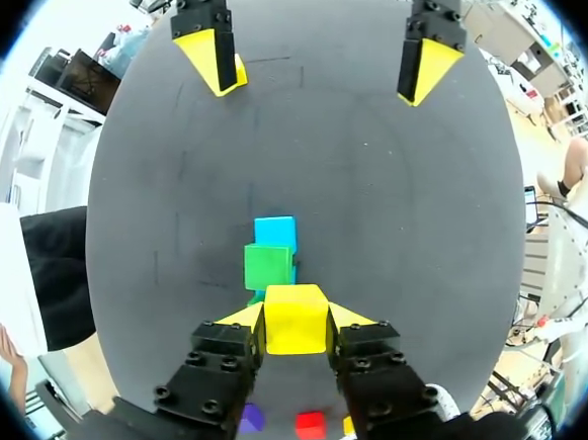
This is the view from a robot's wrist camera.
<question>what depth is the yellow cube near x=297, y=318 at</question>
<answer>9.9 cm</answer>
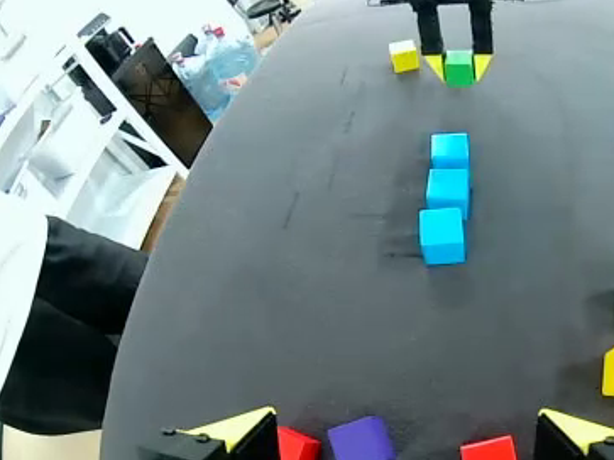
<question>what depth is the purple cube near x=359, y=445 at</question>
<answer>18.1 cm</answer>
